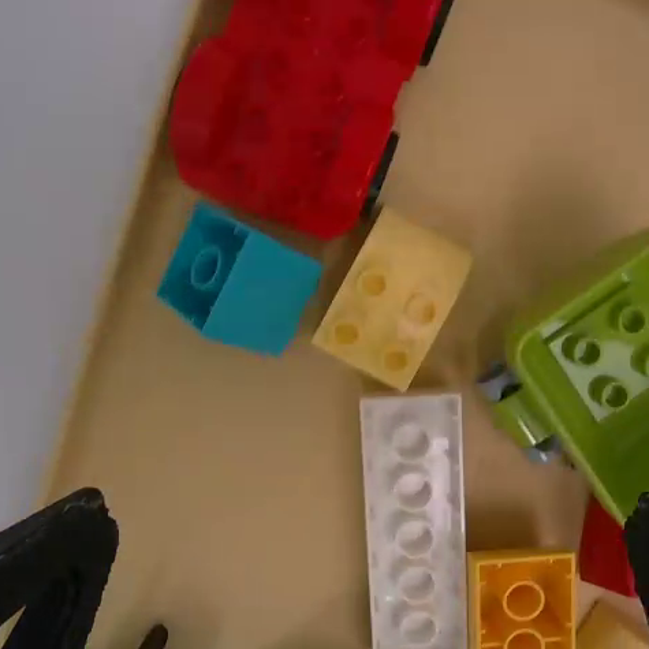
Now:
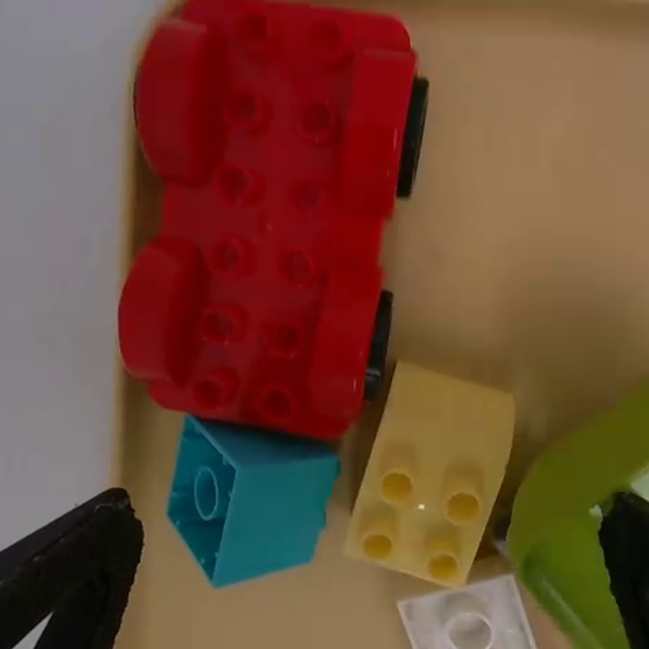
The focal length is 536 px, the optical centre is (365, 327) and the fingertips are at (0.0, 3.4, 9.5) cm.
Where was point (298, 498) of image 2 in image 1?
[286, 286]
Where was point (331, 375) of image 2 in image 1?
[340, 183]
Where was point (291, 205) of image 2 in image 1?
[337, 37]
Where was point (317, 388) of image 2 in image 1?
[326, 192]
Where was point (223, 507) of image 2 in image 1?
[226, 268]
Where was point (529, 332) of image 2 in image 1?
[494, 208]
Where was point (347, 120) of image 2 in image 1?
out of view
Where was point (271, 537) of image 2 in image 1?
[258, 309]
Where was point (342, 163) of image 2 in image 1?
[387, 14]
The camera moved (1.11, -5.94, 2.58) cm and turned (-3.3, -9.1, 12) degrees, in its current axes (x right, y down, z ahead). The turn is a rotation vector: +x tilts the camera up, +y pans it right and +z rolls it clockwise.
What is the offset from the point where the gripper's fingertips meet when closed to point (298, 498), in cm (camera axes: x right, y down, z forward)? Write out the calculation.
Same point in image 1: (286, 286)
Lens distortion: small
Corrected for the turn = (286, 286) rotated by (3.3, 9.1, -12) degrees = (361, 264)
Shift in y = 264 - 498 = -234 px
Pixels from centre = 264 - 327 = -63 px
Depth = (focal length · move down - pixels from centre · move ahead) / shift = (536 · (-5.94) - (-63) · 2.58) / (-234) = (-3183.84 - (-162.54)) / (-234) = -3021.3 / (-234) = 12.9 cm
Right of the camera = (x - centre x) · depth / focal length = (298 - 365) · 12.9 / 536 = -1.6 cm
Down from the camera = (y - centre y) · depth / focal length = (498 - 327) · 12.9 / 536 = 4.1 cm
Offset = (right, down, depth) - fingertips = (-1.6, 4.1, 12.9) - (0.0, 3.4, 9.5) = (-1.6, 0.7, 3.4) cm
Would the fingertips close on that exact spot? no
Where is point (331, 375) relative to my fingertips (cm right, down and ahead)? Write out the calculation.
Same point in image 1: (340, 183)
Lens distortion: small
Corrected for the turn = (340, 183) rotated by (3.3, 9.1, -12) degrees = (392, 149)
Shift in y = 149 - 375 = -226 px
Pixels from centre = 149 - 327 = -178 px
Depth = (focal length · move down - pixels from centre · move ahead) / shift = (536 · (-5.94) - (-178) · 2.58) / (-226) = (-3183.84 - (-459.24)) / (-226) = -2724.6 / (-226) = 12.1 cm
Right of the camera = (x - centre x) · depth / focal length = (331 - 365) · 12.1 / 536 = -0.8 cm
Down from the camera = (y - centre y) · depth / focal length = (375 - 327) · 12.1 / 536 = 1.1 cm
Offset = (right, down, depth) - fingertips = (-0.8, 1.1, 12.1) - (0.0, 3.4, 9.5) = (-0.8, -2.3, 2.6) cm
Would the fingertips close on that exact spot? no
